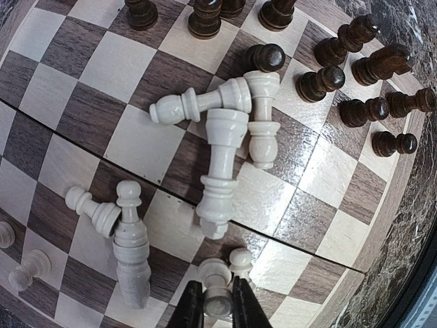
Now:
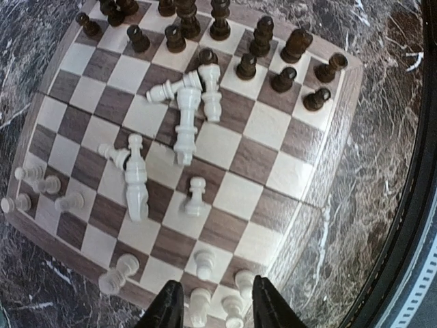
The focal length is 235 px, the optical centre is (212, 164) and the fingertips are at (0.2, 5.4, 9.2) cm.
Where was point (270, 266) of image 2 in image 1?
out of view
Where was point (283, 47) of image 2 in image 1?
[359, 60]
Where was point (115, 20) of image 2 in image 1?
out of view
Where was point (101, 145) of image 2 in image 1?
[70, 191]
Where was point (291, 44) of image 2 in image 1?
[382, 65]
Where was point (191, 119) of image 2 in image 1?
[230, 166]
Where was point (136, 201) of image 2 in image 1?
[134, 286]
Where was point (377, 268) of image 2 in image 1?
[389, 310]
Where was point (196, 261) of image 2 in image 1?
out of view
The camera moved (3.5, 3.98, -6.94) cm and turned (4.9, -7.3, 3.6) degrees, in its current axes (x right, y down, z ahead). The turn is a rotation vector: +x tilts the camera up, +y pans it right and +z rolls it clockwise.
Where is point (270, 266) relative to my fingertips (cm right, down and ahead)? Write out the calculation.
Same point in image 1: out of view, so can't triangulate
Depth by eye ≈ 17.3 cm
Right of the camera ≈ 4.6 cm
Down from the camera ≈ 8.2 cm
Offset = (right, down, depth) − fingertips = (4.6, 8.2, 17.3) − (0.2, 5.4, 9.2) = (4.4, 2.8, 8.1) cm
Between the fingers? no
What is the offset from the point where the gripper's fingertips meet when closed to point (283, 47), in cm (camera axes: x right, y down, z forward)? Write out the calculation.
Same point in image 1: (359, 60)
Lens distortion: too large to triangulate
Depth by eye ≈ 16.8 cm
Right of the camera ≈ 5.7 cm
Down from the camera ≈ -9.5 cm
Offset = (right, down, depth) − fingertips = (5.7, -9.5, 16.8) − (0.2, 5.4, 9.2) = (5.5, -14.9, 7.6) cm
Between the fingers? no
